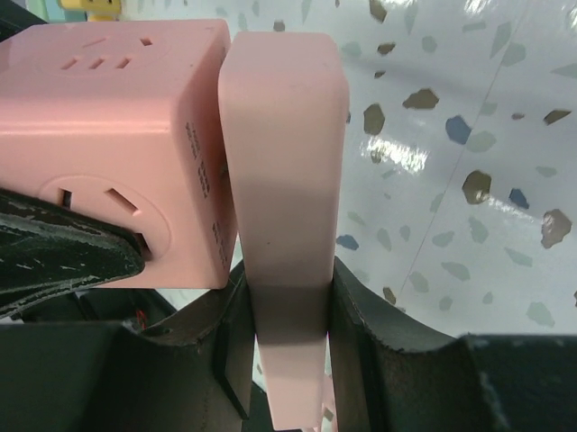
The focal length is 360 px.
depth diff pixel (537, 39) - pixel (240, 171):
71mm
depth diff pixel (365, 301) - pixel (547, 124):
-68mm
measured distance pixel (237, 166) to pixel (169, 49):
35mm
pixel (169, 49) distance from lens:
86mm
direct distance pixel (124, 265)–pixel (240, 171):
37mm
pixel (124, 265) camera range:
86mm
